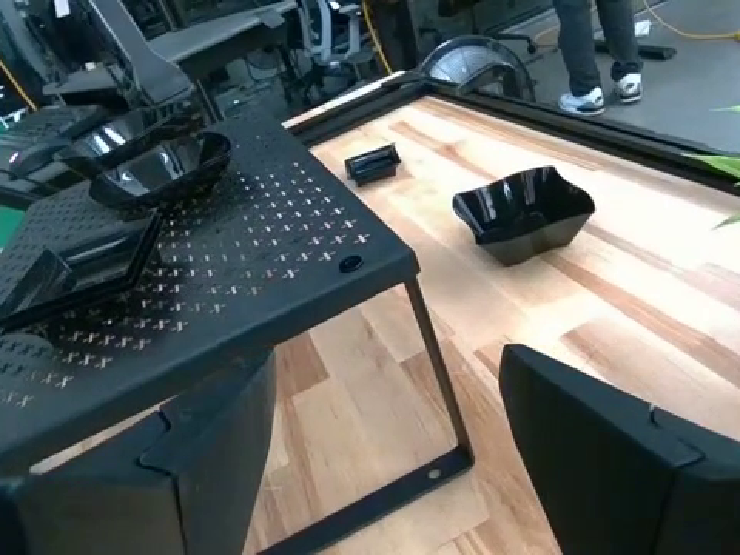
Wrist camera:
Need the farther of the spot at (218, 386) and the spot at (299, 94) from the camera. Looking at the spot at (218, 386) and the spot at (299, 94), the one further back is the spot at (299, 94).
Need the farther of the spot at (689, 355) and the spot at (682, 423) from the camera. Looking at the spot at (689, 355) and the spot at (682, 423), the one further back is the spot at (689, 355).
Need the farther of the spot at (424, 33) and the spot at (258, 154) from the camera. Looking at the spot at (424, 33) and the spot at (258, 154), the one further back is the spot at (424, 33).
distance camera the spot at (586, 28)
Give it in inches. The distance between the lens and the spot at (586, 28) is 95.0 inches.
